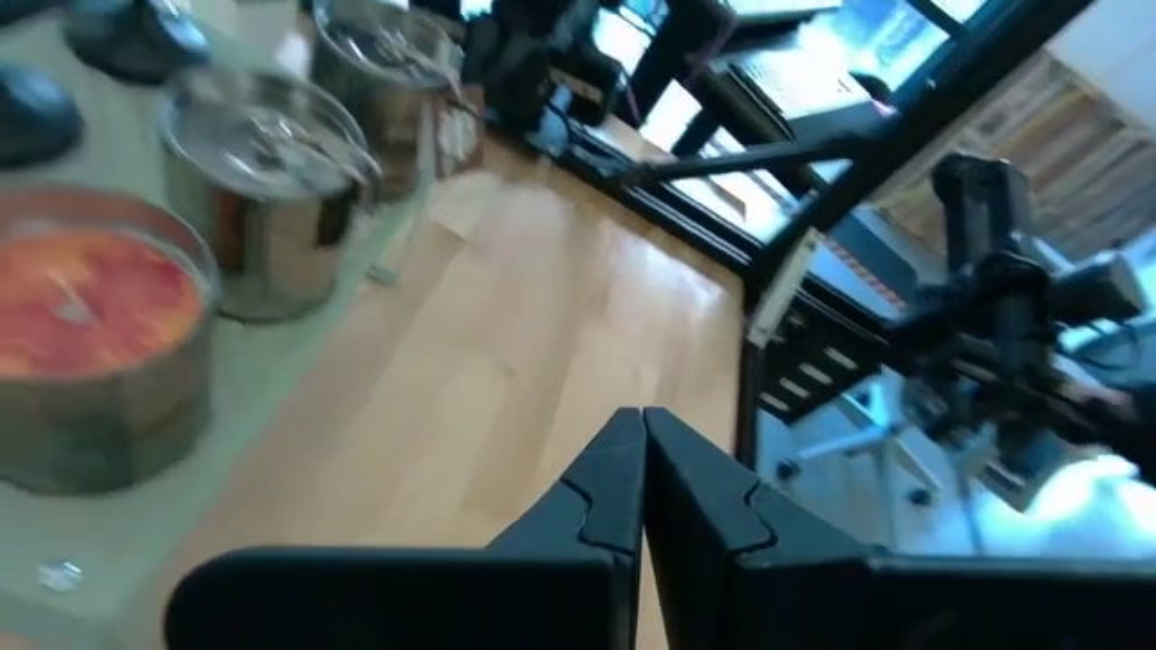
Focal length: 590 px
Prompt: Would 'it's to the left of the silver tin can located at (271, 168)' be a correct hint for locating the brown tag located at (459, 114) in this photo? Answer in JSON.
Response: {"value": "no"}

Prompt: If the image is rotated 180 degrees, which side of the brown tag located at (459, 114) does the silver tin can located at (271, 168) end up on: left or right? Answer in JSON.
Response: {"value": "right"}

